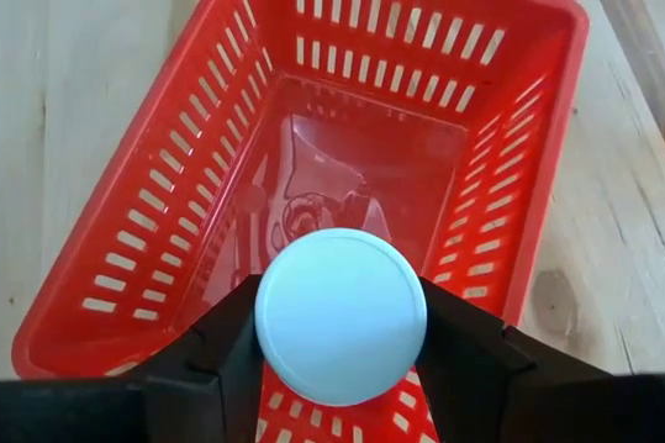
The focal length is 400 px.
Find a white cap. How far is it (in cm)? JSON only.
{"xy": [339, 310], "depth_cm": 8.4}
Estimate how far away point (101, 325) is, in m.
0.12
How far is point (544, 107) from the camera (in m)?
0.11
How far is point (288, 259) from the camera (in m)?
0.09
